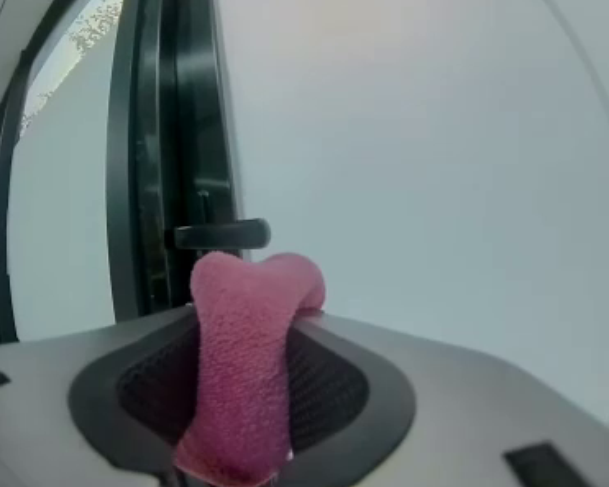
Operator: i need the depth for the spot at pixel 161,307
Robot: That's 10.7 in.
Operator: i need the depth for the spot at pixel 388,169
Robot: That's 10.6 in.
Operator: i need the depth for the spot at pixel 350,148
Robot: That's 10.8 in.
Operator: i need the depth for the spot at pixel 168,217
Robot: That's 10.5 in.
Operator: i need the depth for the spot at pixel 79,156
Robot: That's 19.2 in.
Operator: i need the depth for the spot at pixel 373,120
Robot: That's 10.5 in.
